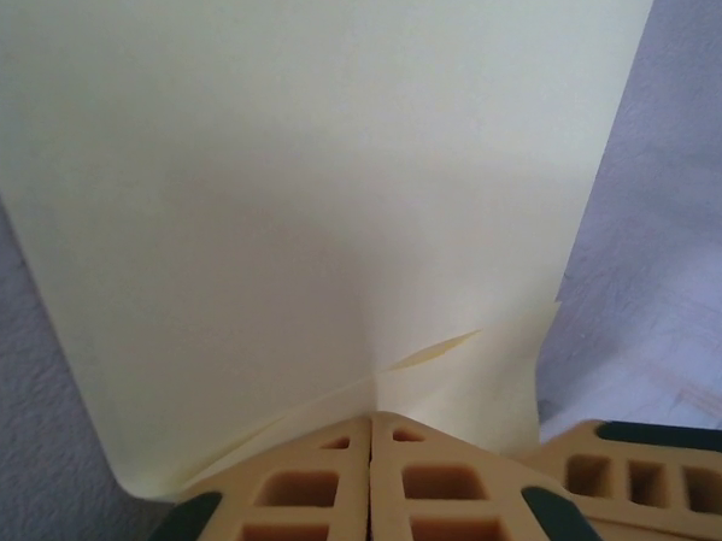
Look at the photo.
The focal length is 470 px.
Operator: Which has the lower depth value, the point at column 680, row 369 or the point at column 715, row 23?
Robot: point at column 715, row 23
Operator: In terms of distance from the camera, by what margin does the point at column 712, row 105 exceed the point at column 492, row 180 (centimeters)?
Robot: 5.1
Operator: Can you estimate how far the point at column 712, row 105 is from the point at column 715, row 23 (centimeters)?
Robot: 2.9
Operator: How far away does the point at column 257, row 358 sit from the point where this was shot (centimeters)?
Robot: 6.9
Operator: Give the depth of the point at column 321, row 225 relative to the camera. Give it in centimeters.
Robot: 6.6
